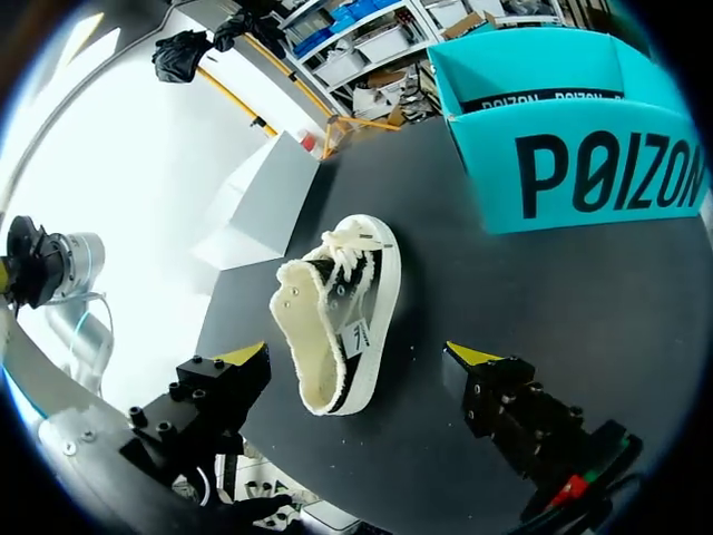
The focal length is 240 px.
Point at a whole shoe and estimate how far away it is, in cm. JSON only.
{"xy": [340, 307], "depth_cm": 21.6}
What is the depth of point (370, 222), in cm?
29.1
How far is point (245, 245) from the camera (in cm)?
46.0
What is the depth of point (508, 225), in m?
0.213
